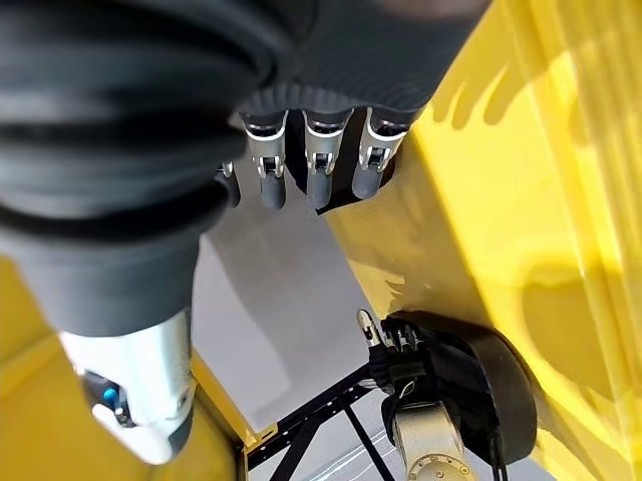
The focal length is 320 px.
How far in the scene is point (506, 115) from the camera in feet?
0.514

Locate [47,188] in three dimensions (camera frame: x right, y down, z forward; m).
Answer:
(-0.038, -0.010, 0.046)

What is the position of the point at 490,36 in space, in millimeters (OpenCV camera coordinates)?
(83, -99, 143)

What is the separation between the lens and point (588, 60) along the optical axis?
0.388ft

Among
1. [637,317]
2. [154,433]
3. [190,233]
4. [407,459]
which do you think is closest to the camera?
[190,233]

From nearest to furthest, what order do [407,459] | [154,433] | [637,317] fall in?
1. [154,433]
2. [637,317]
3. [407,459]

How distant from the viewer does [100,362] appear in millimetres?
68

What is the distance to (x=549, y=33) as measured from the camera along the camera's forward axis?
0.120 meters

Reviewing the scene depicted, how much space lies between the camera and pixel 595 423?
219 mm

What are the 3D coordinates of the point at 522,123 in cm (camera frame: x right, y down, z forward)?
(10.3, -6.3, 15.2)

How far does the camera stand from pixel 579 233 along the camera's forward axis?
0.517ft

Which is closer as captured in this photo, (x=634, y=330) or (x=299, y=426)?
(x=634, y=330)

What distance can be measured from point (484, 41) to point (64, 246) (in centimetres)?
18.3

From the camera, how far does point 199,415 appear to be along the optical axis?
50.4 cm

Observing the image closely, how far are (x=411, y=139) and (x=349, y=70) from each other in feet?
0.619

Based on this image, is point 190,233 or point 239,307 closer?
point 190,233

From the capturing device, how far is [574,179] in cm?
14.5

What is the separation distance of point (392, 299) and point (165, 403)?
42.2 cm

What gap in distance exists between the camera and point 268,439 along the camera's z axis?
23.08 inches

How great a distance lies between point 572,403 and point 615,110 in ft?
0.709

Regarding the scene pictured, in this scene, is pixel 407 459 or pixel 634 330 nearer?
pixel 634 330

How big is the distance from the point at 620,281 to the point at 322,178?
0.515ft

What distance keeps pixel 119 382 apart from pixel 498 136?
19.6 centimetres
